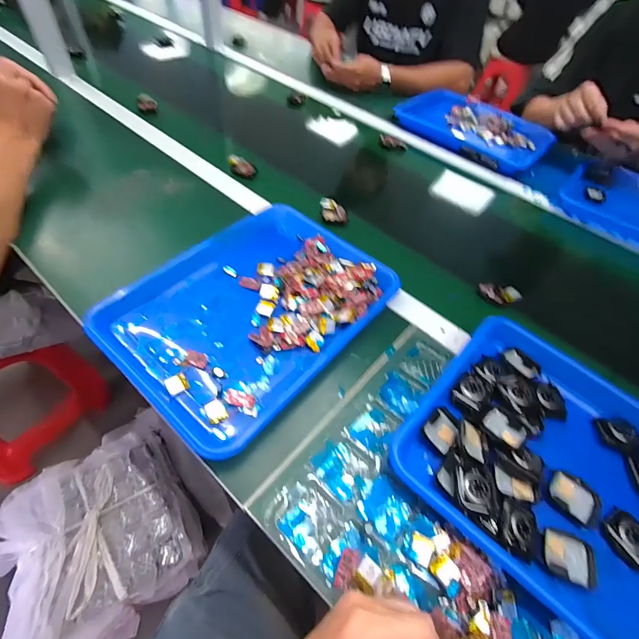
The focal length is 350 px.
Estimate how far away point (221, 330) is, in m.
0.416
